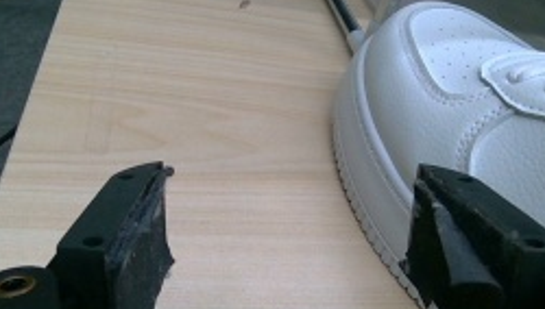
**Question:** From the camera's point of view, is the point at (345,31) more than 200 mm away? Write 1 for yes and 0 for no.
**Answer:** 1

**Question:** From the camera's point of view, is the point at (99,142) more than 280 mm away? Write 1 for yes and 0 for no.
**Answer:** 0

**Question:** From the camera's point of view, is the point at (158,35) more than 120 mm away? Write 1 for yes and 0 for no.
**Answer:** 1

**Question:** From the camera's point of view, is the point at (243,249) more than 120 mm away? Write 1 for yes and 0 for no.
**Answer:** 1

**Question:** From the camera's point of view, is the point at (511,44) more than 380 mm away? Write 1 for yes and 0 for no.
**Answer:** 0

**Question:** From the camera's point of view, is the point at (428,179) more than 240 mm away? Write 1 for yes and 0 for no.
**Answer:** 0

